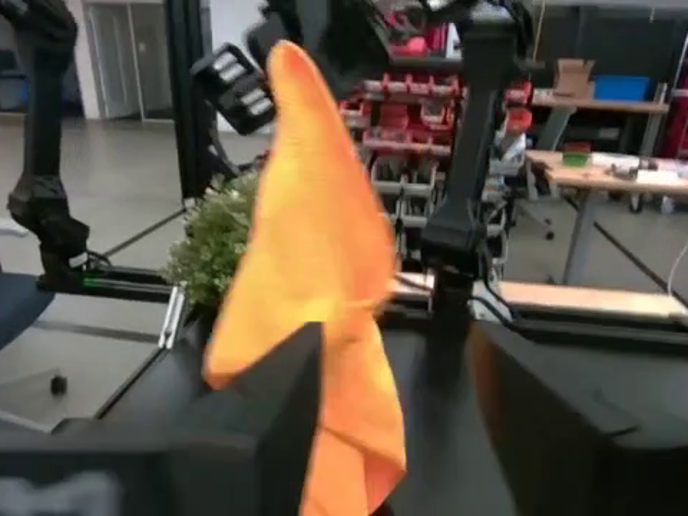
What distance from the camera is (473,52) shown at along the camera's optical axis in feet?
1.870

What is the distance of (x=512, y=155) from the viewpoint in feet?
6.777

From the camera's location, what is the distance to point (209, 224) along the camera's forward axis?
1.559 ft

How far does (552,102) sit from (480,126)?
370.9cm

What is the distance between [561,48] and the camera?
4.115 m

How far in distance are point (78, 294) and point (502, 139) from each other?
6.009 ft

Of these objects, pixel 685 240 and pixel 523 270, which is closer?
pixel 523 270

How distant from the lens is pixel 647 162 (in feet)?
7.207

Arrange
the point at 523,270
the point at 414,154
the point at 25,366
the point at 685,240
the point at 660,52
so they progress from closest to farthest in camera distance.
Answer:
the point at 25,366, the point at 414,154, the point at 523,270, the point at 685,240, the point at 660,52

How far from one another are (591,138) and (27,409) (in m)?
4.634

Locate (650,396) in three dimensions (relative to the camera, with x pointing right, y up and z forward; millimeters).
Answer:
(350, -158, 516)

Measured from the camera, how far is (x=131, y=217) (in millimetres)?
3219

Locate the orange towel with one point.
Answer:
(314,258)

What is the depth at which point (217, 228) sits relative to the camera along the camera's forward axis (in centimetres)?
47.3

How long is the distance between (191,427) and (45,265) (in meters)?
0.787

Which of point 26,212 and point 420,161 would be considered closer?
point 26,212

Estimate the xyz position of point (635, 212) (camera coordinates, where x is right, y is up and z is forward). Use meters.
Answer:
(2.615, 0.405, 4.069)

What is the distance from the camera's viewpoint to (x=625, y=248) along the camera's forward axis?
3.214 meters
